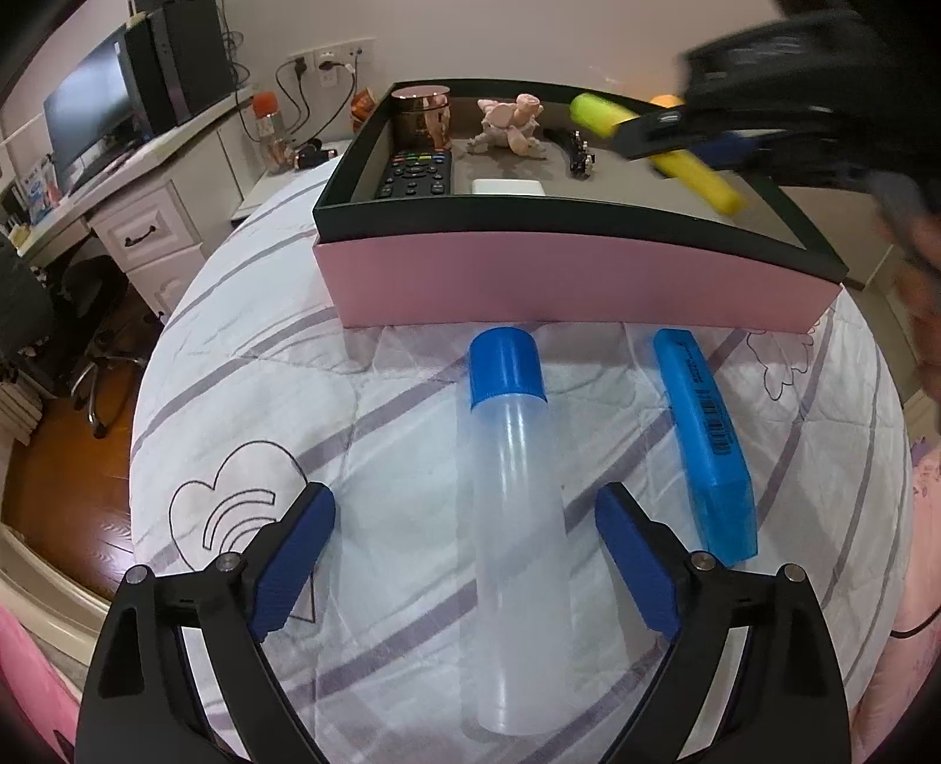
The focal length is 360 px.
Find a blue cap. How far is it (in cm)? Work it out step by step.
Location: (504, 357)
Edge pixels: (469, 370), (539, 361)
Size in pixels = sqrt((539 - 469)**2 + (370 - 361)**2) = 71 px
Real size ~ 2.3 cm
Distance from the camera = focal length * real size / size in pixels = 360 * 2.3 / 71 = 11.7 cm
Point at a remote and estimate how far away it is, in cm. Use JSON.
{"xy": [413, 173], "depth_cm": 19.1}
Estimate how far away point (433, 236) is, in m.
0.12
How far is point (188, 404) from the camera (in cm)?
12.6
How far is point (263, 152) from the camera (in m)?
0.75
